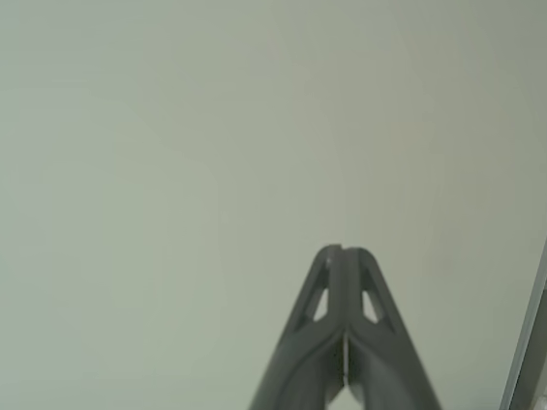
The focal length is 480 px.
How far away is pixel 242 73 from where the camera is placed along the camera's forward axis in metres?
0.626

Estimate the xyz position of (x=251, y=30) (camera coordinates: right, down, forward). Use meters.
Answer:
(-0.026, -0.218, 0.604)

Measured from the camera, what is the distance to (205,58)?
61.8cm

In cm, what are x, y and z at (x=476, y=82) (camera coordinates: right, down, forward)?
(27.5, -16.6, 61.7)

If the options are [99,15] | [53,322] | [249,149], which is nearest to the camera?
[99,15]

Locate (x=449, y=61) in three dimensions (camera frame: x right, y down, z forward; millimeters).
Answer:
(233, -190, 608)

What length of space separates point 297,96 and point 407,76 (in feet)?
0.486

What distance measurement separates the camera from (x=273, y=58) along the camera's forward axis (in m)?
0.617

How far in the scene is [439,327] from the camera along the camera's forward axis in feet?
2.616

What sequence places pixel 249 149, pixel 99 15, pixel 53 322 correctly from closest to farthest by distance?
pixel 99 15 < pixel 249 149 < pixel 53 322

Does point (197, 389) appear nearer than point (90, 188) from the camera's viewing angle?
No

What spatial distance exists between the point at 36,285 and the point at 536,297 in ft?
2.675

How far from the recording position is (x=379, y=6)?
585 mm

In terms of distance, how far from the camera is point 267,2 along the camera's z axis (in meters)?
0.590

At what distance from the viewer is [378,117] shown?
2.113 feet

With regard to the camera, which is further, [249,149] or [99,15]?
[249,149]

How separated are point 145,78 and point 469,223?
510 millimetres

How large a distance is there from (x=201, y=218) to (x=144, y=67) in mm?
220

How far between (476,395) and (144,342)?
625 mm

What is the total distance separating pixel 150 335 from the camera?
0.794 meters

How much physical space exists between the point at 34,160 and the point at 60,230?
10.7cm

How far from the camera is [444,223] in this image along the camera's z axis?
71.1 cm
